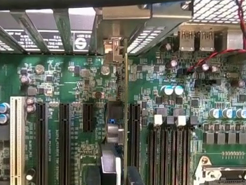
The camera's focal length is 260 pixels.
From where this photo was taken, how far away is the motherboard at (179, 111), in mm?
It's about 244 mm away.
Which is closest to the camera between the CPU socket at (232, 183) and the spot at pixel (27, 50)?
Going with the spot at pixel (27, 50).
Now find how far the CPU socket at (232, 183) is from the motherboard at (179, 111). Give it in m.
My estimate is 0.084 m.
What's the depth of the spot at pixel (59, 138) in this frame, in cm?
About 22.5 cm.
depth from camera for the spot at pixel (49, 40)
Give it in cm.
18.6 cm, roughly.
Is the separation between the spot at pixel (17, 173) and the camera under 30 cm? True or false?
True
